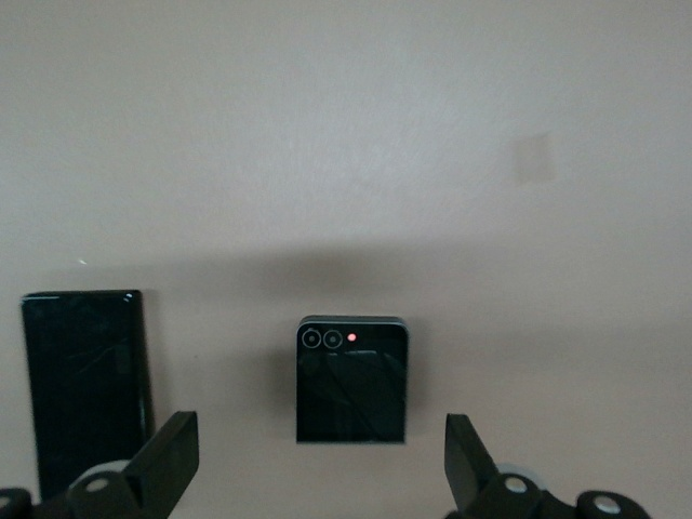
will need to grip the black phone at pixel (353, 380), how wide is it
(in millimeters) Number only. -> 71
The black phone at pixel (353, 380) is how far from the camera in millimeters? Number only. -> 268
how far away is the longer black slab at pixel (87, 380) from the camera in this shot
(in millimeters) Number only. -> 268
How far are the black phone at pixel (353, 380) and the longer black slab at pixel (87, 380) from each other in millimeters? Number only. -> 172
